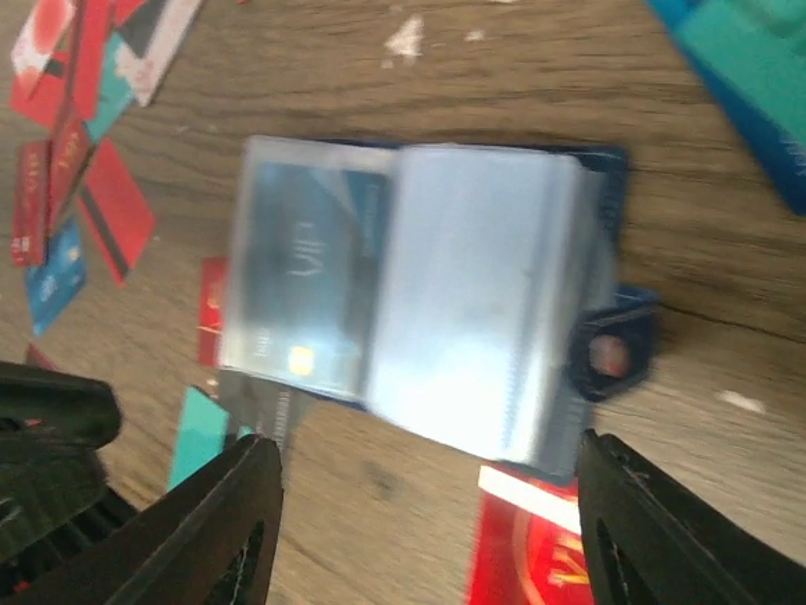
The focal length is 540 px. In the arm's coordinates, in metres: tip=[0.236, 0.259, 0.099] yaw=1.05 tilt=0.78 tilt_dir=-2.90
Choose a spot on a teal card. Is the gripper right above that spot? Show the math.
Teal card: at (781, 34)
Spot straight below the gripper: (579, 409)
Error right in the image ≈ 0.055 m
Error up in the image ≈ 0.099 m
Image right, in the arm's axes = (cos(yaw), sin(yaw)) = (cos(1.05), sin(1.05)) = (0.498, 0.867)
Image up, in the arm's axes = (-sin(yaw), cos(yaw)) = (-0.867, 0.498)
Move = error right × image right + error up × image up = 0.055 × (0.498, 0.867) + 0.099 × (-0.867, 0.498) = (-0.058, 0.097) m
Goal = tip + move = (0.236, 0.259) + (-0.058, 0.097) = (0.178, 0.356) m
Length of the move = √((-0.058)² + 0.097²) = 0.113 m
Lined up (within 0.02 m)? 0.113 ≥ 0.02, so no
